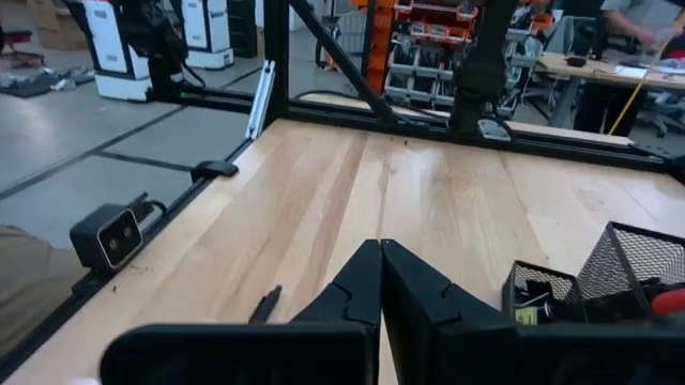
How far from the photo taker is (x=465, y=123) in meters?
0.63

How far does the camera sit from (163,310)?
0.28 meters

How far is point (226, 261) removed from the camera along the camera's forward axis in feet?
1.10

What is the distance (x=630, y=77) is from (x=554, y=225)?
196.1 centimetres

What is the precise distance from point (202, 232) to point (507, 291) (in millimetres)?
309

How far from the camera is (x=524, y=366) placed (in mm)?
34

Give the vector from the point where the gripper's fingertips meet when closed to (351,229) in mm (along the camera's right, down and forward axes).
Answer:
(-2, 23, 289)

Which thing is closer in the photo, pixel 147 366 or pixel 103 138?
pixel 147 366

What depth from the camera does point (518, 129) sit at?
69.8cm

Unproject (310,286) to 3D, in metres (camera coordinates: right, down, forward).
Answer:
(-0.030, 0.086, 0.319)

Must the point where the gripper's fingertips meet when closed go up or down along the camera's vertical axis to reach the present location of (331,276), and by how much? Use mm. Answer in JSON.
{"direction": "down", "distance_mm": 61}

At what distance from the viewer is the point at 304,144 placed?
57.9cm

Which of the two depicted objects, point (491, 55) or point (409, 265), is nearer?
point (409, 265)

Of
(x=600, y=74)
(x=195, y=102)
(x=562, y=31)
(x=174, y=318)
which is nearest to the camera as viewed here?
(x=174, y=318)

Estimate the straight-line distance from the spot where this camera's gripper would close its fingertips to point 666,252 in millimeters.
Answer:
262

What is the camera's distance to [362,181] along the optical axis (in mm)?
494

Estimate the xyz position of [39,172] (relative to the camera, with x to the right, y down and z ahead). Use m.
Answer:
(-1.678, -0.116, 1.878)

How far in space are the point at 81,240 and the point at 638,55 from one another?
114.29 inches

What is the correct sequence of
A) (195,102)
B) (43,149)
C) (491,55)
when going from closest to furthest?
(491,55) < (195,102) < (43,149)

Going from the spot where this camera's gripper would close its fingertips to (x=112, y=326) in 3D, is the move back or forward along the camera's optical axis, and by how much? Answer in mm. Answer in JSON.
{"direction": "forward", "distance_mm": 157}

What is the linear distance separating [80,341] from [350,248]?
23.9cm

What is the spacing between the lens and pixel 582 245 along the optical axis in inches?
16.05

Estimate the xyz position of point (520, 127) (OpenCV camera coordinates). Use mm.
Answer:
(371, -138, 719)

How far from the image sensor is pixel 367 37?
2350 mm

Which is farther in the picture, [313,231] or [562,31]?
[562,31]

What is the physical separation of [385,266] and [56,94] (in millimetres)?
3841

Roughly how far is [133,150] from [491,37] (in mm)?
2282
